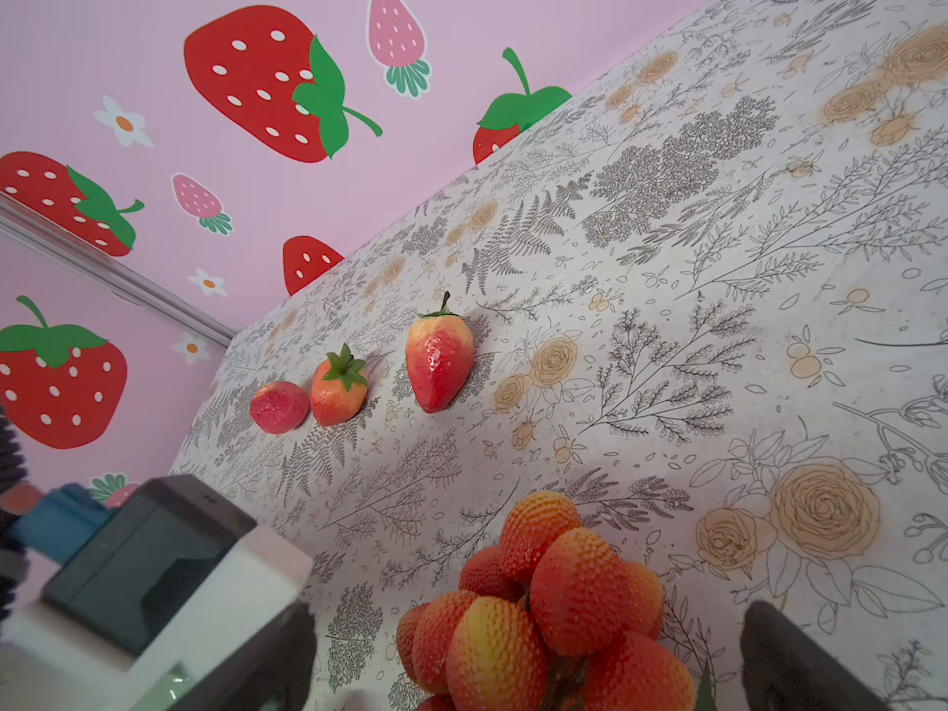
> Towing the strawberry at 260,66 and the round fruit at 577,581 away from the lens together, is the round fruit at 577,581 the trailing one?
Yes.
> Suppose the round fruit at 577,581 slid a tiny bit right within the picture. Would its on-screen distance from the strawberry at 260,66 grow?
Yes.
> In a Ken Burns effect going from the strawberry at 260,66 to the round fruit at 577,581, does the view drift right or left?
Right.
